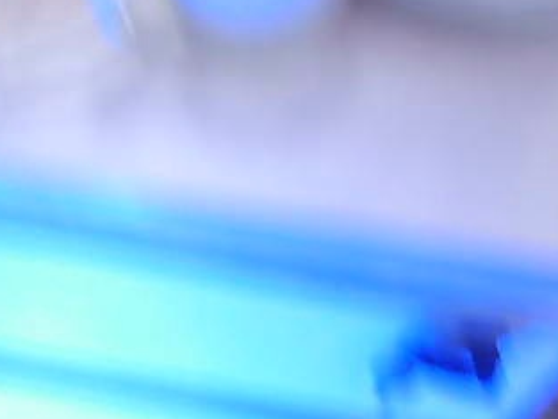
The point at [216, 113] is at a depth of 0.370 m.
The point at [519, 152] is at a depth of 0.381 m.
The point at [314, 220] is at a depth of 0.339 m.
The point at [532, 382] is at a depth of 0.425 m.
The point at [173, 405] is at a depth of 0.495 m.
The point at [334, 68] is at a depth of 0.400 m.
